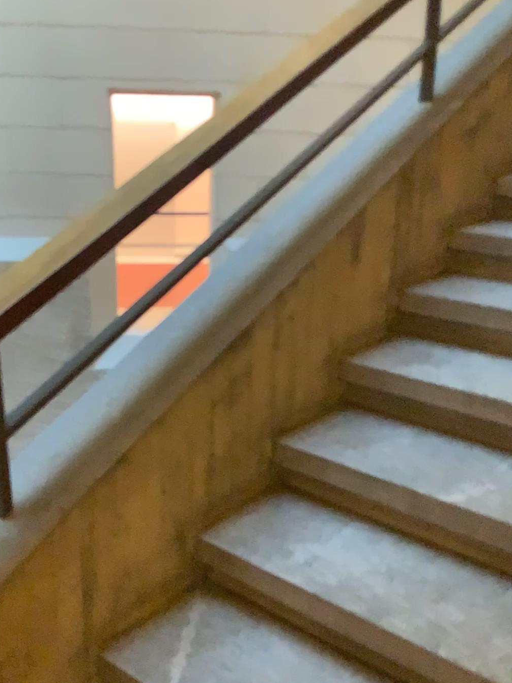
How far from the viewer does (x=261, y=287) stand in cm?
208

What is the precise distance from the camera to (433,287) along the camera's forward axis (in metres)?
2.61

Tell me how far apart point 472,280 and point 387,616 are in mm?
1308

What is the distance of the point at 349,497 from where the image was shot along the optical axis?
2.05 meters

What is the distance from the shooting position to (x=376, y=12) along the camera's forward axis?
2285mm

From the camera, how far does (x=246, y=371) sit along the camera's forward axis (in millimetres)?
2031

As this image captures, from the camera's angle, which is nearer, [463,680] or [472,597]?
[463,680]

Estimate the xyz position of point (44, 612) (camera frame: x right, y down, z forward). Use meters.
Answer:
(-0.44, 0.56, 1.63)

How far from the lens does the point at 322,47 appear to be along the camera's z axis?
212 centimetres

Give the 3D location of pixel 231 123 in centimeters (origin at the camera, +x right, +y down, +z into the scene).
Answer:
(-6, -53, 195)

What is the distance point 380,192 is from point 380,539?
3.30 ft

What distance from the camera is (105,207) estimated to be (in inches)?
66.7

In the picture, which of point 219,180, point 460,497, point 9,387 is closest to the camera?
point 9,387

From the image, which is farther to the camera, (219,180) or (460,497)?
(219,180)

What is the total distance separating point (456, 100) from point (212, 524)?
1618 millimetres

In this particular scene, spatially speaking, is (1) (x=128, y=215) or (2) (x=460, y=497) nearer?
(1) (x=128, y=215)

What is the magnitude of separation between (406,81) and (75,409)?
158 centimetres

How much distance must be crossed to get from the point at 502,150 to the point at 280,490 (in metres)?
1.62

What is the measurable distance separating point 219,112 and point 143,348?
2.01ft

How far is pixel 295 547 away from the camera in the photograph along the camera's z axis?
191 centimetres

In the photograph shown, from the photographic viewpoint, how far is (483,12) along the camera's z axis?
9.79 ft

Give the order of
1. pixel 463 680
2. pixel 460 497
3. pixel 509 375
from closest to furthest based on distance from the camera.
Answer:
pixel 463 680, pixel 460 497, pixel 509 375

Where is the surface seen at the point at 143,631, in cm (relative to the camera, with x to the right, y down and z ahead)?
(-26, 67, 183)
